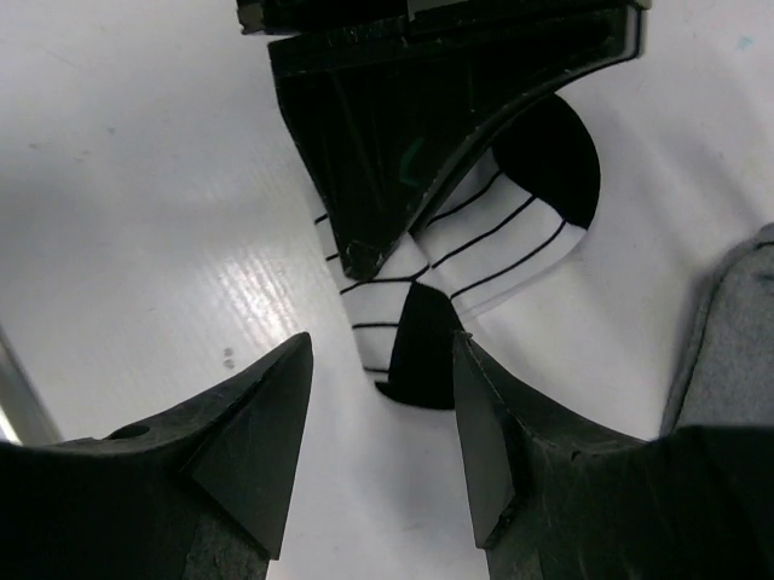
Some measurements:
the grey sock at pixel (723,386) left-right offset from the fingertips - 13.8 centimetres to the right
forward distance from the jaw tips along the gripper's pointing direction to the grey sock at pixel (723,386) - 1.1 centimetres
